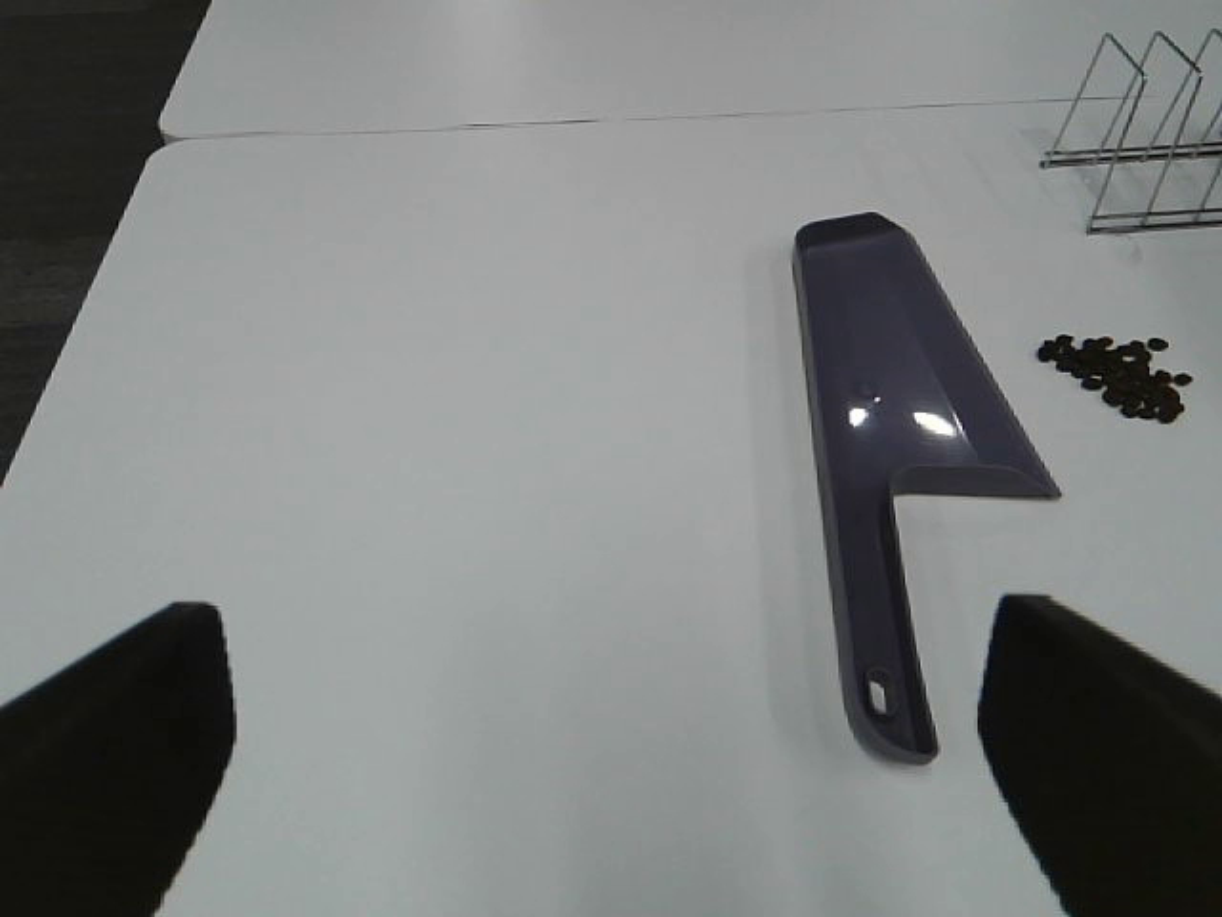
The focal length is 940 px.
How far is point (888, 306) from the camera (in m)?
0.534
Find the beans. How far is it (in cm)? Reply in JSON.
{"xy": [1119, 373], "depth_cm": 50.9}
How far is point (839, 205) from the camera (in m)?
0.606
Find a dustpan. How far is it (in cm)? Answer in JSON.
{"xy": [898, 381], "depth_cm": 49.8}
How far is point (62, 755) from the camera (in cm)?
8.5
